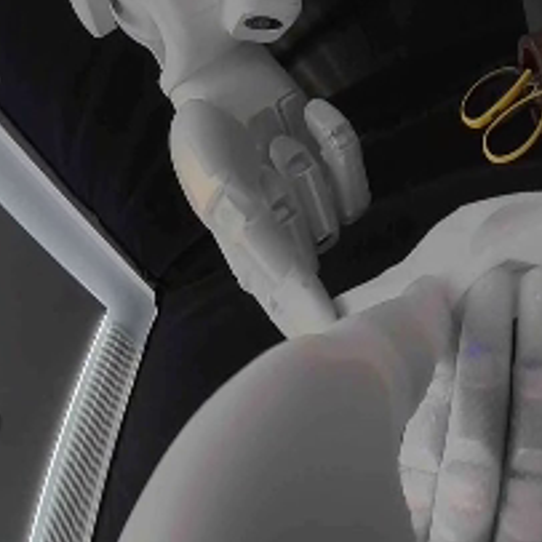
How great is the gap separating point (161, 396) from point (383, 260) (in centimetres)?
85.2

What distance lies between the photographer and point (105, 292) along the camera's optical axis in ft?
5.013

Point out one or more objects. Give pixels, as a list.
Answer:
- mask [532, 246]

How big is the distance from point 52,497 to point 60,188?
0.980 meters

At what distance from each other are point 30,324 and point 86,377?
0.907ft

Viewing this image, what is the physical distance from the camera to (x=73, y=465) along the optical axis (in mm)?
1205

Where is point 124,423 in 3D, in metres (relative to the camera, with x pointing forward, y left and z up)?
(1.381, 0.611, -0.454)

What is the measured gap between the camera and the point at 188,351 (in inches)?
50.41

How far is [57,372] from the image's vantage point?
128.8 centimetres

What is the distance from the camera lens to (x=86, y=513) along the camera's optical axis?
1.157m

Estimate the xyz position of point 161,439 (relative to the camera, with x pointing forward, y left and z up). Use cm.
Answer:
(111.3, 36.8, -41.3)

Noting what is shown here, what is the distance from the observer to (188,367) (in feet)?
4.018

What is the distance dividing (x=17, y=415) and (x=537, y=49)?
1.524 meters

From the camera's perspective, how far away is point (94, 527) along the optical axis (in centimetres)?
115.8

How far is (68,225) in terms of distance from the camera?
1.473 m
